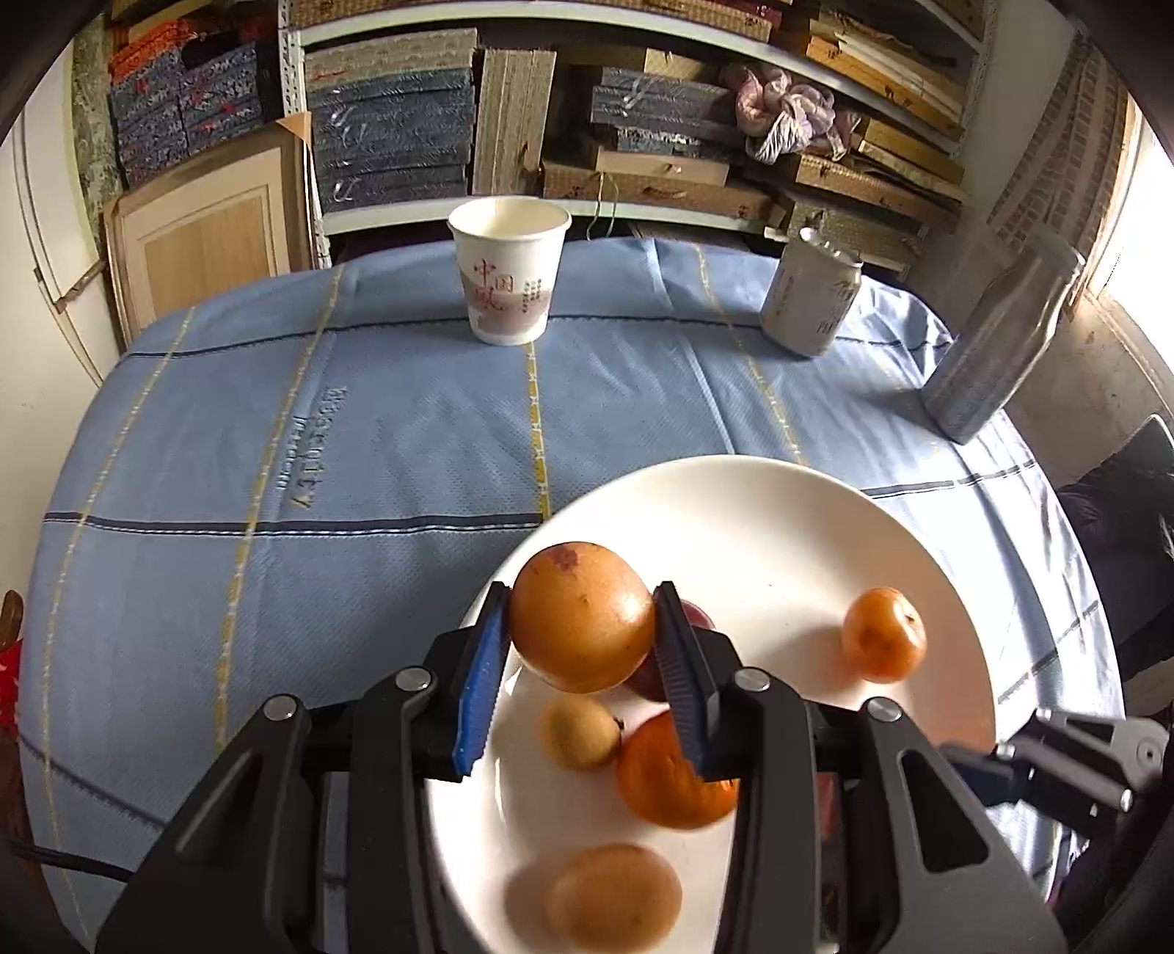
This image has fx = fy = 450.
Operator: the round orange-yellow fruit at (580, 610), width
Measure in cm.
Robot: 3.8 cm.
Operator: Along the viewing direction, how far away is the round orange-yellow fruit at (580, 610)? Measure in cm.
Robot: 10.2 cm.
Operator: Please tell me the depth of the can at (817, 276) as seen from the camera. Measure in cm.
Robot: 26.4 cm.
